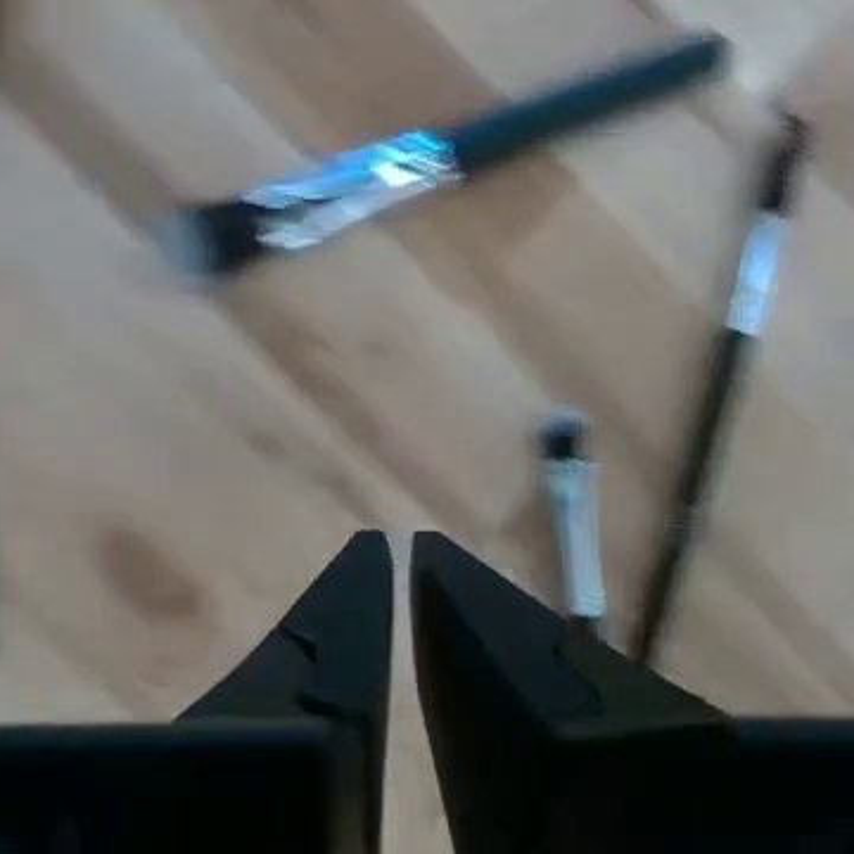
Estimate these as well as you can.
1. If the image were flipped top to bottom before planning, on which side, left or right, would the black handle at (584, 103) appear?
Right
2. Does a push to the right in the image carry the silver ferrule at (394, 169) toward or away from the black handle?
Toward
